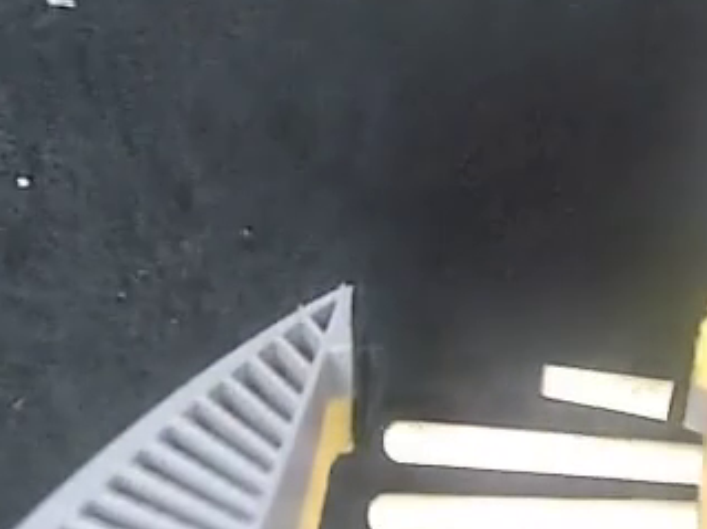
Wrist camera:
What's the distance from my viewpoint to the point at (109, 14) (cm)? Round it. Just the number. 13
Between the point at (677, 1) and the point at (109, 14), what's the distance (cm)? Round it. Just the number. 8
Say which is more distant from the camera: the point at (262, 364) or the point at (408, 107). point at (408, 107)
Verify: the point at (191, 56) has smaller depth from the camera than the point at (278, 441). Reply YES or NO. NO
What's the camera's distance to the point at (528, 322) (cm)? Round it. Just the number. 14
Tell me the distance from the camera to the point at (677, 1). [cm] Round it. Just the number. 13
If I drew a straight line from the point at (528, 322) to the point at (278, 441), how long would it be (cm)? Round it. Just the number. 5
